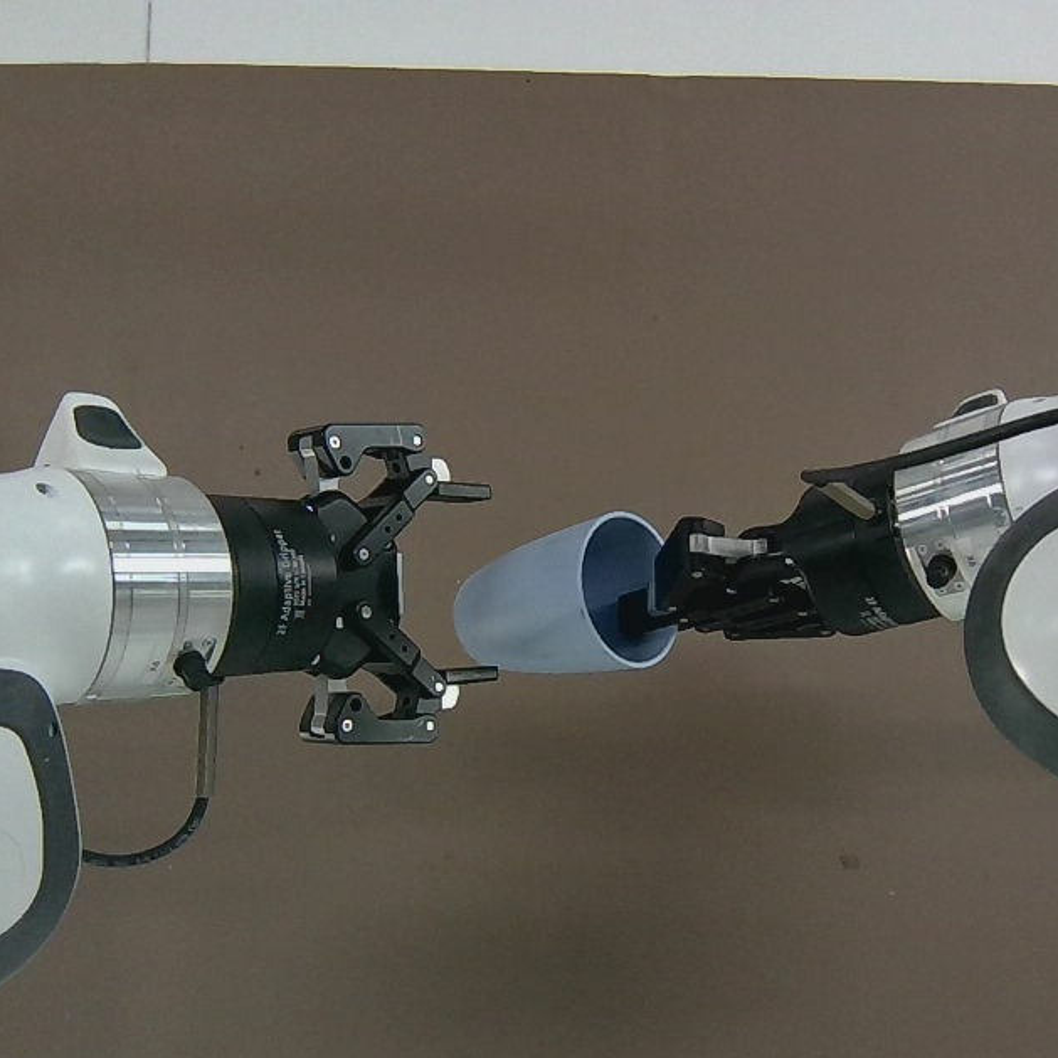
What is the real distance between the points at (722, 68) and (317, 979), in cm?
75.0
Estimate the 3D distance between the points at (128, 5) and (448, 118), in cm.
26.5
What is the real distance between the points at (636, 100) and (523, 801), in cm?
54.2
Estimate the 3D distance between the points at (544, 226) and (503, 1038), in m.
0.605
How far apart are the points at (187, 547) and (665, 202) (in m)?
0.576
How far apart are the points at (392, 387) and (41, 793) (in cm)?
55.5
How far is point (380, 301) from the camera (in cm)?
87.7
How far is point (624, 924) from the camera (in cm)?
83.5
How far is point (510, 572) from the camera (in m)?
0.587
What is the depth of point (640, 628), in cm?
60.5
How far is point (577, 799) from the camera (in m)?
0.840
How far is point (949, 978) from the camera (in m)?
0.829
